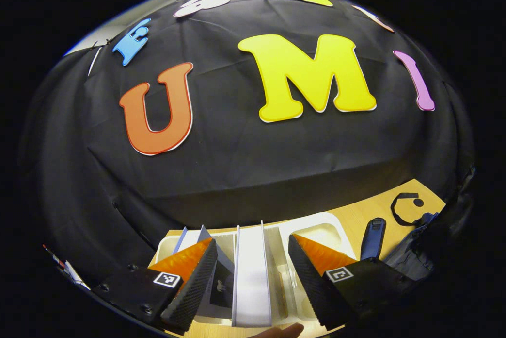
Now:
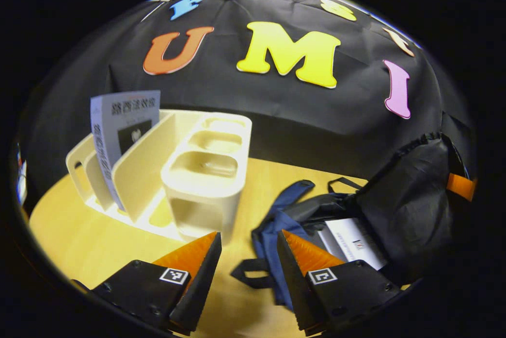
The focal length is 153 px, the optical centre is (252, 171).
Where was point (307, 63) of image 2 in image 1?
[341, 86]
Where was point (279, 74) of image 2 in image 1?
[316, 112]
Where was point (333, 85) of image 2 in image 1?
[373, 105]
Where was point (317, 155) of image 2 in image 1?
[376, 185]
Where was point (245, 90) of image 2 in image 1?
[287, 148]
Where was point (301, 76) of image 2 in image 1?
[341, 107]
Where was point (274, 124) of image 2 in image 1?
[334, 176]
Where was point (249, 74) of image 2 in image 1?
[280, 123]
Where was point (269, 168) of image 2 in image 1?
[342, 221]
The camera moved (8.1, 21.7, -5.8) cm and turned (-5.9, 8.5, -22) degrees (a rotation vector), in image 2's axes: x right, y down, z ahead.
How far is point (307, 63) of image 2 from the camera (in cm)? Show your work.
Match in image 1: (341, 86)
Lens distortion: too large to triangulate
Depth by eye: about 34.7 cm
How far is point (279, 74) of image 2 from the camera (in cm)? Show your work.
Match in image 1: (316, 112)
Lens distortion: too large to triangulate
Depth by eye: about 38.5 cm
